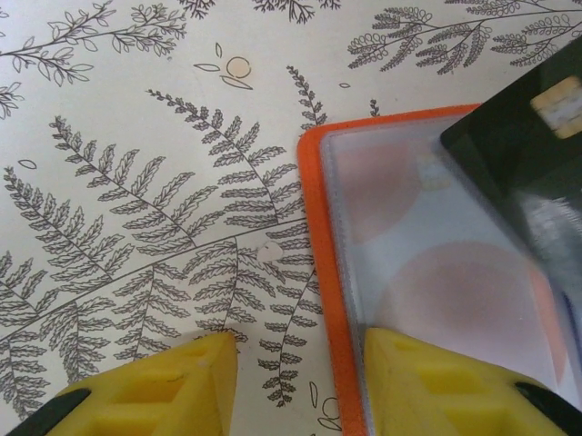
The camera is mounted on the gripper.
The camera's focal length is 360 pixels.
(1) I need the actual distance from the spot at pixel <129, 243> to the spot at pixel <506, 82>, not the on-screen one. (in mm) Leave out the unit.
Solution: 129
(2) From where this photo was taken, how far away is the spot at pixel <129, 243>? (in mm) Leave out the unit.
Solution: 101
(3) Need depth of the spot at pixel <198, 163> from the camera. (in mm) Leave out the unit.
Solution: 105
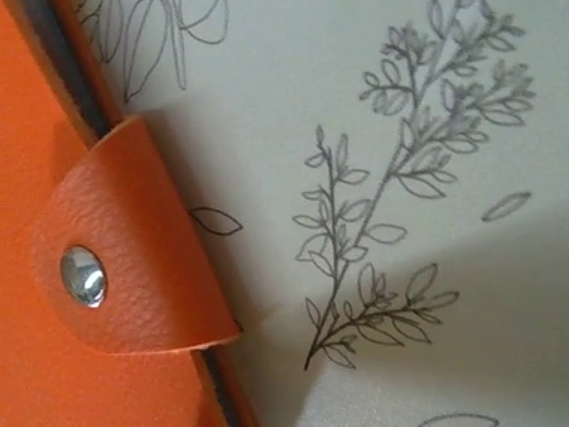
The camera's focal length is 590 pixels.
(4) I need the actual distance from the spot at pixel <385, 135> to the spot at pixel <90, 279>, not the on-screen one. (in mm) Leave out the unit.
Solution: 45
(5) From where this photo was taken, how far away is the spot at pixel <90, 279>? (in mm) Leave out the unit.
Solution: 82
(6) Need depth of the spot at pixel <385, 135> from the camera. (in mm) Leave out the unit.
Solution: 75
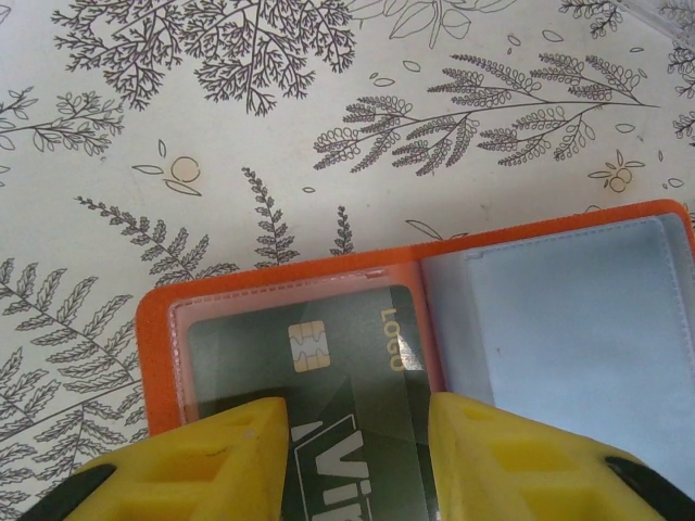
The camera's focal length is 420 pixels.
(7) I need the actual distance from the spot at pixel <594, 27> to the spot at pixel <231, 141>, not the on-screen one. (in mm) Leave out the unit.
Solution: 121
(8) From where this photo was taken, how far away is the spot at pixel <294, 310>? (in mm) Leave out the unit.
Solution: 99
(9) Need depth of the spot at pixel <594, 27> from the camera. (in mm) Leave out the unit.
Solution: 135
